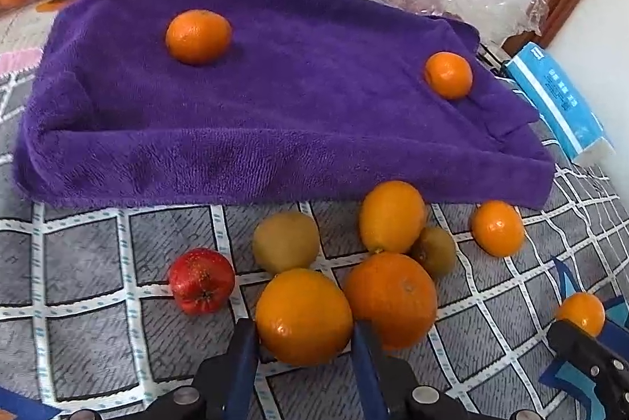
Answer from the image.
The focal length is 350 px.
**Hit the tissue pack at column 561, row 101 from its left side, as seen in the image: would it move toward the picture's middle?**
no

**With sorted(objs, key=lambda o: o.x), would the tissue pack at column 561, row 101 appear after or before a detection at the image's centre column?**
after

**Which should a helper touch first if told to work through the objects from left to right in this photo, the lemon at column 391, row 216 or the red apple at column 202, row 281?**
the red apple

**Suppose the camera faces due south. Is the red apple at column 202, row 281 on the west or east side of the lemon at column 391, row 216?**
east

